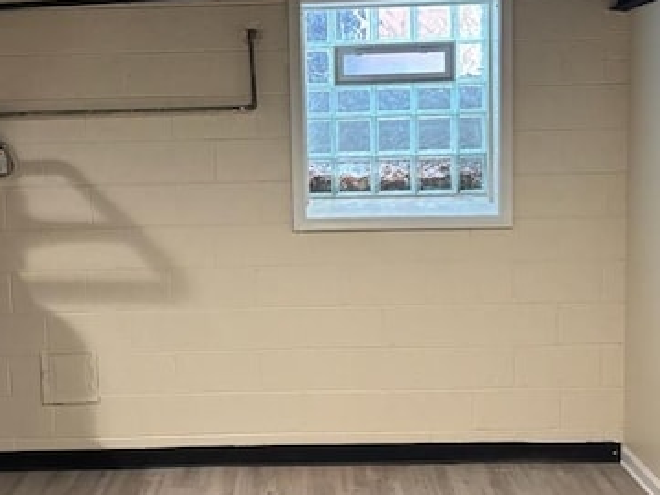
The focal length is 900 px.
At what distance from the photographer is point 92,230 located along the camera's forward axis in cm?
392

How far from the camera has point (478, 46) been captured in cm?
399

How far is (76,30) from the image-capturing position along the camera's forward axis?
382 centimetres

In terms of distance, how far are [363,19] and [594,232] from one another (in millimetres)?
1380

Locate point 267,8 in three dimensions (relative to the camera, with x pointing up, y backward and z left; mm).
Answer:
(1037, -3847, 272)

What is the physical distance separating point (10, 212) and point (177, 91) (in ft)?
3.01

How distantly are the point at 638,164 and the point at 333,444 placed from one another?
70.6 inches

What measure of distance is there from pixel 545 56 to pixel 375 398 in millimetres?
1670

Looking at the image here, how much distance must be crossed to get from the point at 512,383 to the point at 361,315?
0.73 meters

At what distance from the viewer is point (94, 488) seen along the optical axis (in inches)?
152

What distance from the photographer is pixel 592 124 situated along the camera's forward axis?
392cm

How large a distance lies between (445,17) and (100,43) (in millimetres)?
1527

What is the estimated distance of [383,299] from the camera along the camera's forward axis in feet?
13.2

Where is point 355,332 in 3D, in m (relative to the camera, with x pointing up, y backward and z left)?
(-0.37, -4.03, -0.11)

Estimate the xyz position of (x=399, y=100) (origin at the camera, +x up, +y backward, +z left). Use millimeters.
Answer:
(662, -4036, -312)

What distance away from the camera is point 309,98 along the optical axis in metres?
3.98

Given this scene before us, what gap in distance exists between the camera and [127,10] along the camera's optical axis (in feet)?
12.5

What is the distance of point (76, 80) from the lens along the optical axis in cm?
385
